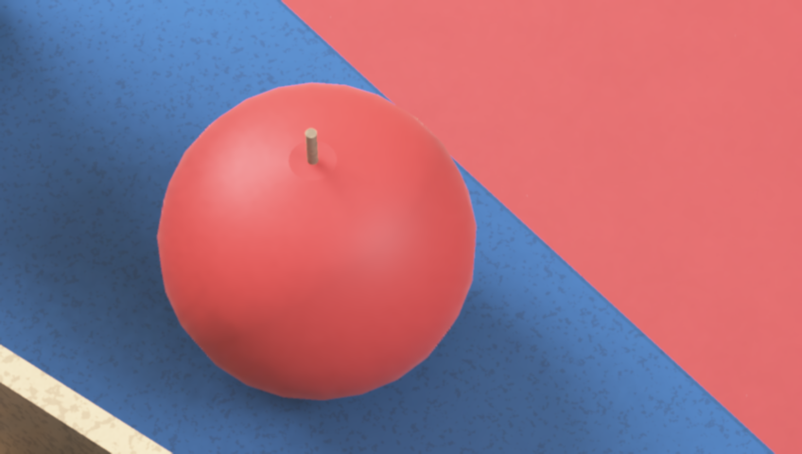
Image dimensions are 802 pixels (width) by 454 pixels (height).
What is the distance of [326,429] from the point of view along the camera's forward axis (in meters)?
0.501

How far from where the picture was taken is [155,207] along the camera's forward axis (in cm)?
53.4

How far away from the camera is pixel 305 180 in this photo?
459 mm

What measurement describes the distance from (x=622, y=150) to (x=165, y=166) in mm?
1093

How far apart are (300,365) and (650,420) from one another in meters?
0.089

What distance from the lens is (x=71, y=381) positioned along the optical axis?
508 millimetres

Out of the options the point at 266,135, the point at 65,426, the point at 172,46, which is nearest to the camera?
the point at 65,426

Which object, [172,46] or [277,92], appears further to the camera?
[172,46]

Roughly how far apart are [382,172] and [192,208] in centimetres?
4.2

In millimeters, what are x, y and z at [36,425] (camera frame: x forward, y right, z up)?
(430, -72, -39)

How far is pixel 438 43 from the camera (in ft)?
5.453

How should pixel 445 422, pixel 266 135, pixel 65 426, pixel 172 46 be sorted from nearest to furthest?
pixel 65 426 < pixel 266 135 < pixel 445 422 < pixel 172 46

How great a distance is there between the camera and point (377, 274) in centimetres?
45.8

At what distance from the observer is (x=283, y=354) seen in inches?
18.27

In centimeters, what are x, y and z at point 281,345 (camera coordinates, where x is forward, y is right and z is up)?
(46.2, -2.6, -2.5)

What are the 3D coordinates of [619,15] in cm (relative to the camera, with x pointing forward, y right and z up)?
(167.7, 17.0, 16.4)

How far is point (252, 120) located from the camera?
472 mm

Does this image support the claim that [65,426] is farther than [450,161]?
No

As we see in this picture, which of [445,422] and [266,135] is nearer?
[266,135]

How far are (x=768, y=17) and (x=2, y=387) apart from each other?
1.317 m

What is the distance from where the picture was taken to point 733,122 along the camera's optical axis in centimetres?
162.3

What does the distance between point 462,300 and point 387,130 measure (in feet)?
0.140
